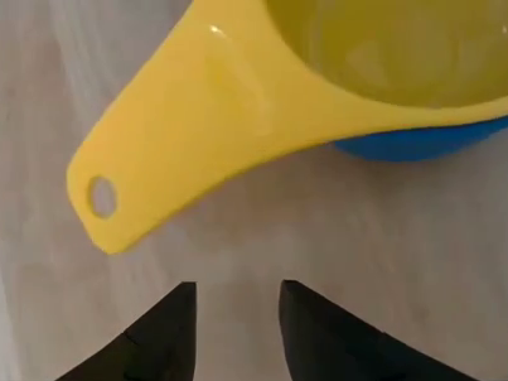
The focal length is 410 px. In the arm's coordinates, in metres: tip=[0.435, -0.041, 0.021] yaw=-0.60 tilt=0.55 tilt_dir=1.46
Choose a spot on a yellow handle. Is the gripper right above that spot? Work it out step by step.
Yellow handle: at (222, 106)
Spot straight below the gripper: (258, 299)
Offset right in the picture ≈ 0.001 m
Offset up in the picture ≈ 0.042 m
Picture right, in the arm's axes = (cos(yaw), sin(yaw)) = (cos(-0.60), sin(-0.60)) = (0.825, -0.565)
Picture up, in the arm's axes = (-sin(yaw), cos(yaw)) = (0.565, 0.825)
Move = offset right × picture right + offset up × picture up = 0.001 × (0.825, -0.565) + 0.042 × (0.565, 0.825) = (0.025, 0.034) m
Goal = tip + move = (0.435, -0.041) + (0.025, 0.034) = (0.460, -0.007) m
Length of the move = √(0.025² + 0.034²) = 0.042 m
Lined up (within 0.02 m)? 0.042 ≥ 0.02, so no
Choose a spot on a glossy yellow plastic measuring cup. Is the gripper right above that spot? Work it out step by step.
Glossy yellow plastic measuring cup: at (275, 76)
Spot straight below the gripper: (258, 299)
Offset right in the picture ≈ 0.013 m
Offset up in the picture ≈ 0.046 m
Picture right, in the arm's axes = (cos(yaw), sin(yaw)) = (cos(-0.60), sin(-0.60)) = (0.825, -0.565)
Picture up, in the arm's axes = (-sin(yaw), cos(yaw)) = (0.565, 0.825)
Move = offset right × picture right + offset up × picture up = 0.013 × (0.825, -0.565) + 0.046 × (0.565, 0.825) = (0.037, 0.031) m
Goal = tip + move = (0.435, -0.041) + (0.037, 0.031) = (0.472, -0.010) m
Length of the move = √(0.037² + 0.031²) = 0.048 m
Lined up (within 0.02 m)? 0.048 ≥ 0.02, so no
